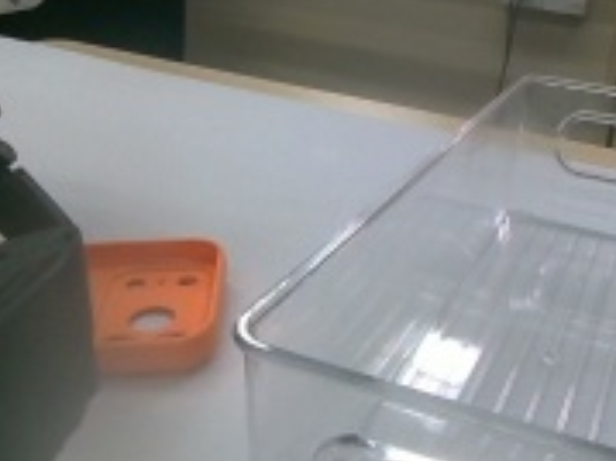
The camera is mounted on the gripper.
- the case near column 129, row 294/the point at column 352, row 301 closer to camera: point at column 352, row 301
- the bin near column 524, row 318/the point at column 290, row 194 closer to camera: bin near column 524, row 318
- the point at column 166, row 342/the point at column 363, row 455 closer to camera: point at column 363, row 455
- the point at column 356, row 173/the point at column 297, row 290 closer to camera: point at column 297, row 290
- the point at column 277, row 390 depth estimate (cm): 15.0
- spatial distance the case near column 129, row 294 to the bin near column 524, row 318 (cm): 15.5
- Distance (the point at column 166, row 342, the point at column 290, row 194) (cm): 16.0
